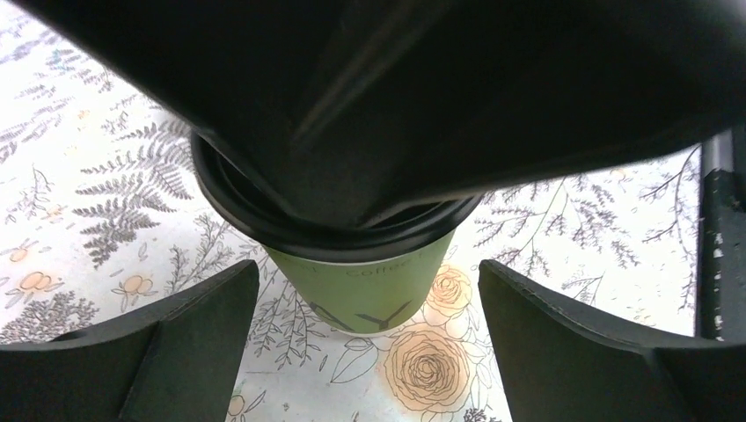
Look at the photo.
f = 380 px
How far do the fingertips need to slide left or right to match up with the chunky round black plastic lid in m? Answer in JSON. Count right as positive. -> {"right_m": 0.013}
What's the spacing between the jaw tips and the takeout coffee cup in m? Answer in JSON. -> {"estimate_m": 0.048}
